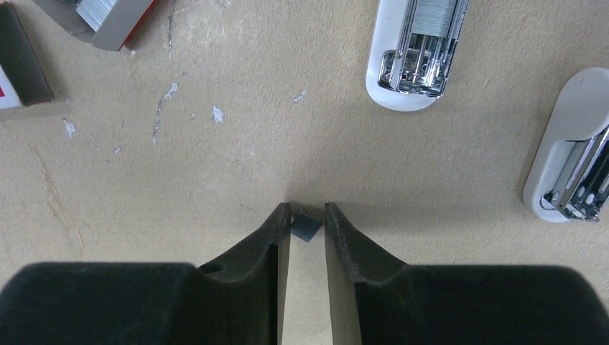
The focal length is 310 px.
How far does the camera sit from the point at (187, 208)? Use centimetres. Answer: 15.7
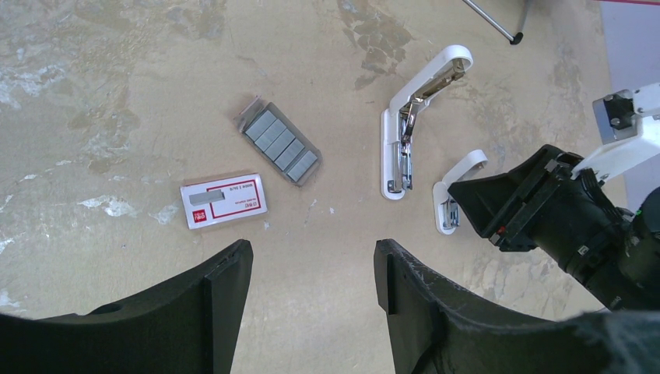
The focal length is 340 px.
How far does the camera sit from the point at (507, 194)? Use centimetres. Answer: 31.0
